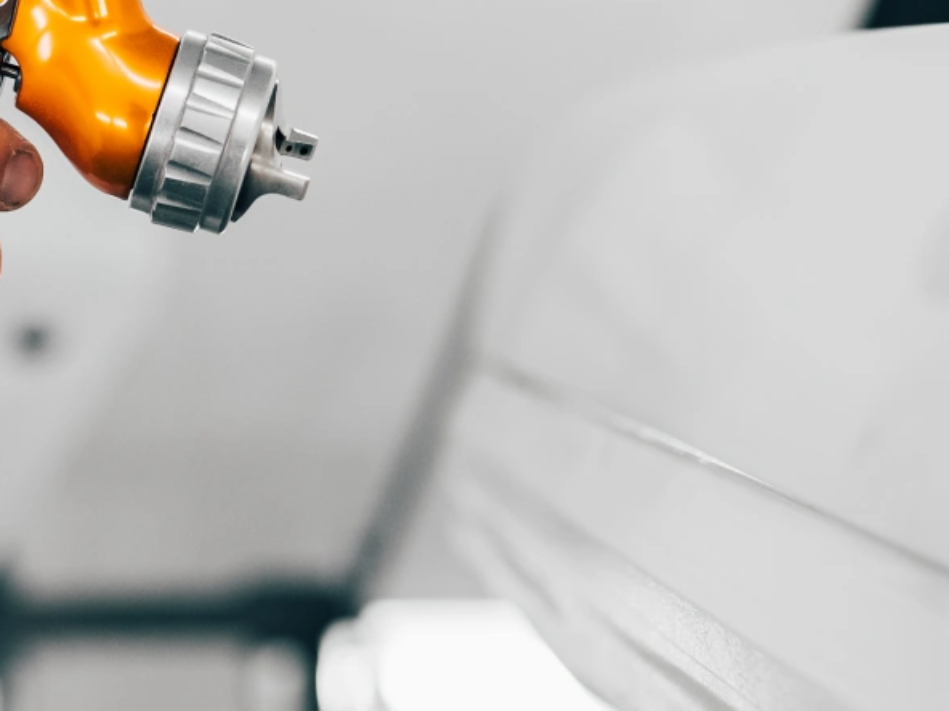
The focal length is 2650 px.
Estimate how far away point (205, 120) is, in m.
0.52
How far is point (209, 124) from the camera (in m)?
0.52
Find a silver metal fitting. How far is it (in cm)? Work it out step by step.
Location: (217, 138)
Edge pixels: (191, 231), (244, 45)
Size in the image = √((244 − 191)² + (231 − 45)²) = 193 px
Actual size ≈ 3.8 cm
Distance from the camera = focal length × actual size ÷ size in the image = 2650 × 3.8 ÷ 193 = 52.2 cm
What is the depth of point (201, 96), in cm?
51.6
